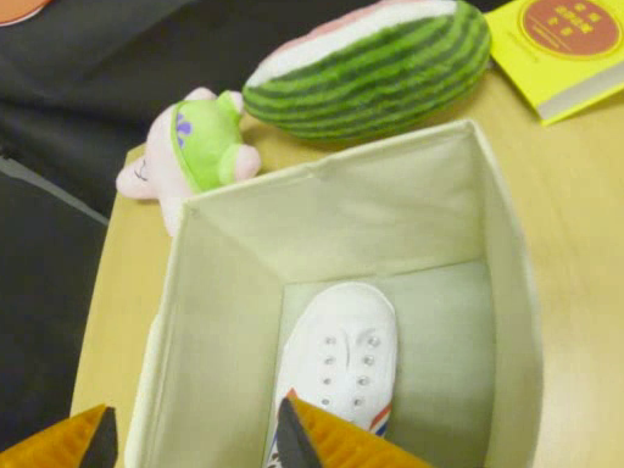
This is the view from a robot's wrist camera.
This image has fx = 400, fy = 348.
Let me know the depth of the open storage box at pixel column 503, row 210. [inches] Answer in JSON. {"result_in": 7.4}
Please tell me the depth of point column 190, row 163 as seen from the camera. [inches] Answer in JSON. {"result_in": 17.1}
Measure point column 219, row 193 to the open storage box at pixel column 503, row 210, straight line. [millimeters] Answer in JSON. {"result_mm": 167}
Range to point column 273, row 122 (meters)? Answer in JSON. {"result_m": 0.446}
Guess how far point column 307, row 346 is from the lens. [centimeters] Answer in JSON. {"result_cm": 29.3}
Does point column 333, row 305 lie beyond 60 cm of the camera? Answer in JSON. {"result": false}
